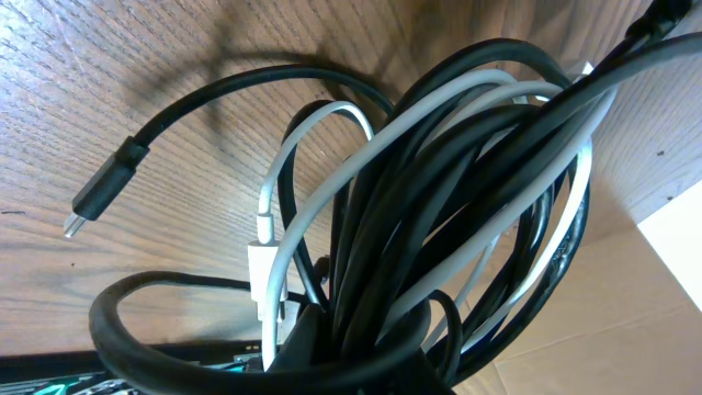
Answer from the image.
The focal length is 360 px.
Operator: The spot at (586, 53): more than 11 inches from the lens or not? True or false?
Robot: false
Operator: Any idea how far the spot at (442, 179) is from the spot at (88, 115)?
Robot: Best guess: 4.3 inches.
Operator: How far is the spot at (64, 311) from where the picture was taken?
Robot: It's about 9.5 inches away.
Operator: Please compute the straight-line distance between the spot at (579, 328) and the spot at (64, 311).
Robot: Roughly 34.5 inches.
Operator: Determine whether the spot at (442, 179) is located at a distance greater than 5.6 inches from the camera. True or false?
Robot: false
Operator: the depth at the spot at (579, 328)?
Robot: Estimated at 29.7 inches.
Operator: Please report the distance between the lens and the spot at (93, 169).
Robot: Roughly 5.2 inches from the viewpoint.
